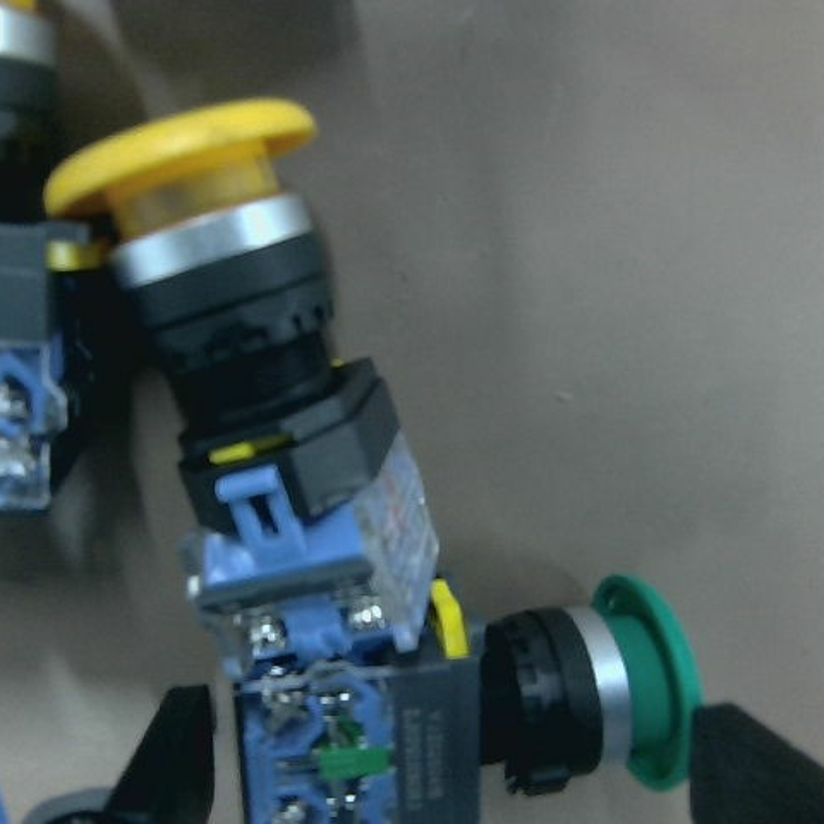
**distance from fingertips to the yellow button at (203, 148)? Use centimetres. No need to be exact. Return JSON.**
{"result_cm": 11}

